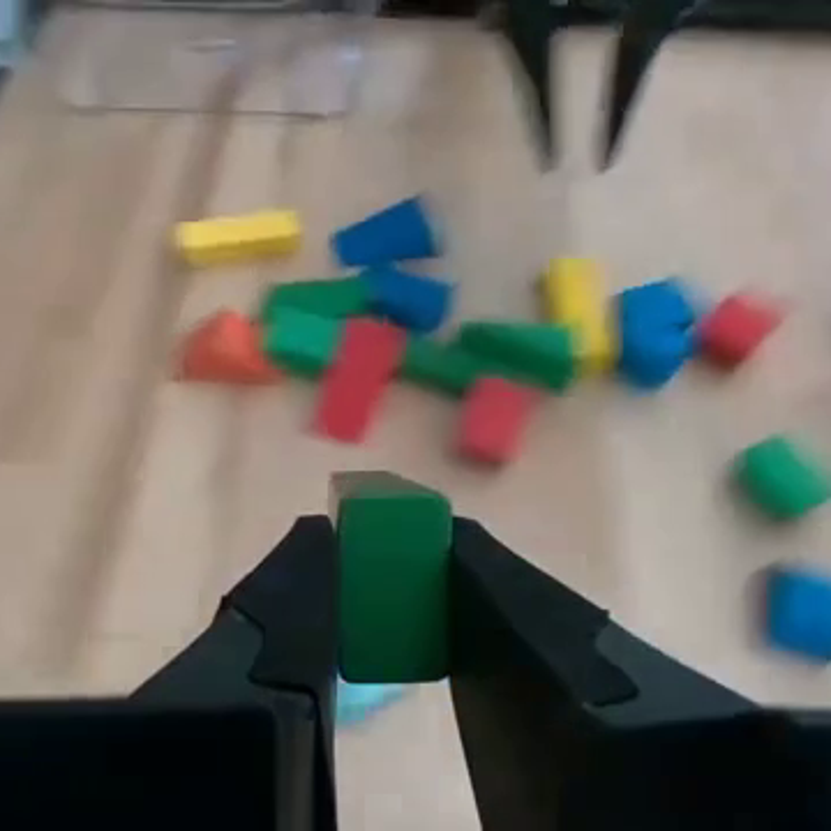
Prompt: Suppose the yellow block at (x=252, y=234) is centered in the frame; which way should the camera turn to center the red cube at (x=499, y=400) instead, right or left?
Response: Right

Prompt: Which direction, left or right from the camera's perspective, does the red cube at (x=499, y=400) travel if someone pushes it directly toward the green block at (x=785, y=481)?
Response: Right

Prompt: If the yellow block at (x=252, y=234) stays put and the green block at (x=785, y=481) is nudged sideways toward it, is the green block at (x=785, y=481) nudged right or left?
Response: Left

